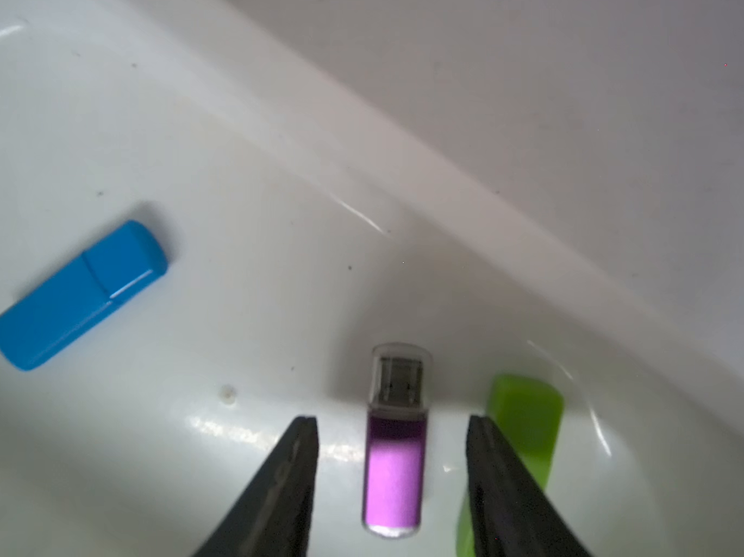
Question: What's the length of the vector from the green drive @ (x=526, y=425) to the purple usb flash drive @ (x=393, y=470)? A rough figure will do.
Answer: 4 cm

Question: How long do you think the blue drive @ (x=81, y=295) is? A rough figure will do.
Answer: 5 cm

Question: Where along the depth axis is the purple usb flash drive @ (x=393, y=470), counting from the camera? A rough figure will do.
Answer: 10 cm

